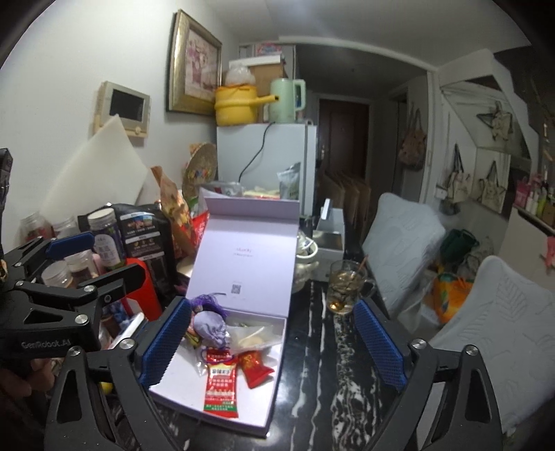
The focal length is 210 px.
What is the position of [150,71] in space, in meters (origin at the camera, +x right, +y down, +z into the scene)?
(-0.433, -0.583, 0.492)

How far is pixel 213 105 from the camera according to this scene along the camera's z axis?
37.08 inches

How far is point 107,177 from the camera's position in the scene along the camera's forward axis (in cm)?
43.2

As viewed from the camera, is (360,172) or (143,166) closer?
(143,166)

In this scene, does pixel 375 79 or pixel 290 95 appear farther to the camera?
pixel 375 79

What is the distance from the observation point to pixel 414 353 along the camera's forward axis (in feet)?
0.205

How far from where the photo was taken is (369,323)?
3.62 inches

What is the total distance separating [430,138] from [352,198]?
44.99 inches

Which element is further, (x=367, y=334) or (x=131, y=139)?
(x=131, y=139)

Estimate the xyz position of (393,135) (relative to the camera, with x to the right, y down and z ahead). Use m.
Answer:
(1.748, -1.462, 2.488)

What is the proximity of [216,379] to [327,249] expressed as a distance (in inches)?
15.76

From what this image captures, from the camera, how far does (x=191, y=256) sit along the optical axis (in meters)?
0.527

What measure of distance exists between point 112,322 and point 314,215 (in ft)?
3.308

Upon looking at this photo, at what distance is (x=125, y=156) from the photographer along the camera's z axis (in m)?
0.485

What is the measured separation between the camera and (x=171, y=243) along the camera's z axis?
459mm

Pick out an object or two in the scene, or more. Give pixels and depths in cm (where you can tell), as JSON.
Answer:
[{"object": "long red snack packet", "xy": [222, 387], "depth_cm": 28.3}, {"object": "lilac pouch", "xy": [212, 328], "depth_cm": 33.8}, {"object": "open lilac gift box", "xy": [278, 350]}, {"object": "clear bag", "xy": [255, 337]}, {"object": "small red packet", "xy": [255, 368], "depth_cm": 31.4}, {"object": "red container", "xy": [147, 295], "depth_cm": 37.2}]

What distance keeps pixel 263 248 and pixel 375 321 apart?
0.380 metres

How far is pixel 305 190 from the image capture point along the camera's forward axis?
1044 mm
